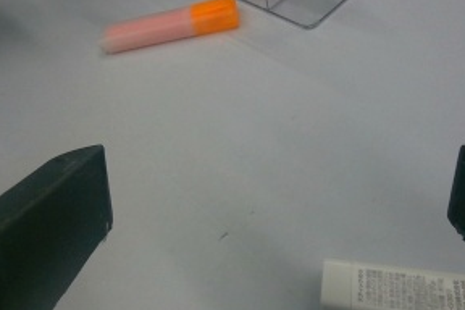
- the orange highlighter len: 0.114 metres.
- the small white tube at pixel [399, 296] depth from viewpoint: 0.130 metres.
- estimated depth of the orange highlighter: 0.270 metres.
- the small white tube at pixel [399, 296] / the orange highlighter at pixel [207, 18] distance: 0.223 metres.
